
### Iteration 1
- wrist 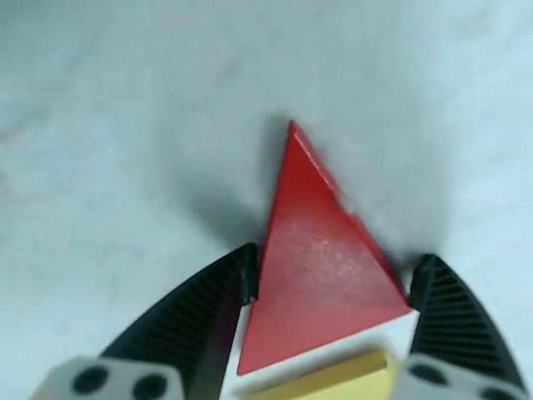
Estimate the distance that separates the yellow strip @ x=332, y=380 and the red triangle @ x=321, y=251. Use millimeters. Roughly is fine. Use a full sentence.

The direct distance between the yellow strip @ x=332, y=380 and the red triangle @ x=321, y=251 works out to 65 mm.

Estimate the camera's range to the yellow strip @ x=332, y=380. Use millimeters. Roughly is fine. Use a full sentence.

In this image, the depth of the yellow strip @ x=332, y=380 is roughly 152 mm.

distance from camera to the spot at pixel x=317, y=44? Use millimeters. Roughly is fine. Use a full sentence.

The distance from the camera to the spot at pixel x=317, y=44 comes out to 94 mm.

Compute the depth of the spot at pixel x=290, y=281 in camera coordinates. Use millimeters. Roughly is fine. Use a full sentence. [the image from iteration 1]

The camera is separated from the spot at pixel x=290, y=281 by 129 mm.


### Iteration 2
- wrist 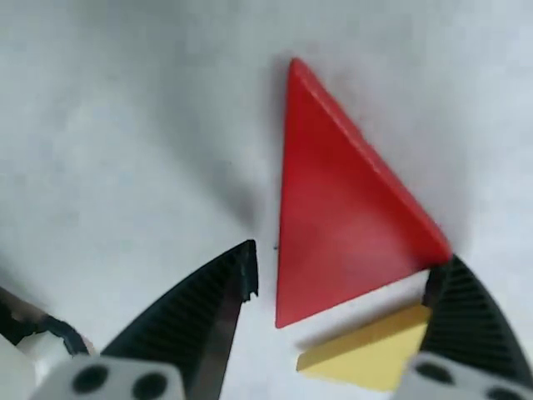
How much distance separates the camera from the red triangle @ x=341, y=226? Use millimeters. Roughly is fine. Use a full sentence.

The picture puts the red triangle @ x=341, y=226 at a depth of 118 mm.

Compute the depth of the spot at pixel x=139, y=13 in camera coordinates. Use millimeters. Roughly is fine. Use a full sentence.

Along the camera's viewing axis, the spot at pixel x=139, y=13 is 100 mm out.

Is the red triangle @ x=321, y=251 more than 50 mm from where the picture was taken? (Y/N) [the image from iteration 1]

Y.

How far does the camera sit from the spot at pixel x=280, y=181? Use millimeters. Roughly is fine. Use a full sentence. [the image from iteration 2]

As far as I can tell, the spot at pixel x=280, y=181 is 123 mm from the camera.

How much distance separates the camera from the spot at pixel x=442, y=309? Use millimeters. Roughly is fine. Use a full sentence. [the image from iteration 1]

In camera coordinates, the spot at pixel x=442, y=309 has a depth of 96 mm.

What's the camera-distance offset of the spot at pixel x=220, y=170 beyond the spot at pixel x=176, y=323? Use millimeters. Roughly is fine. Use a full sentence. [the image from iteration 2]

The distance from the camera to the spot at pixel x=220, y=170 minus the distance to the spot at pixel x=176, y=323 comes out to 34 mm.

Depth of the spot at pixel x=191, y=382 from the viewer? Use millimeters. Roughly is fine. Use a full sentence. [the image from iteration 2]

Looking through the camera, the spot at pixel x=191, y=382 is about 77 mm away.

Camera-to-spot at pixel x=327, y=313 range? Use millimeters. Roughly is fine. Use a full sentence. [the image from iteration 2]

The spot at pixel x=327, y=313 is at a depth of 153 mm.

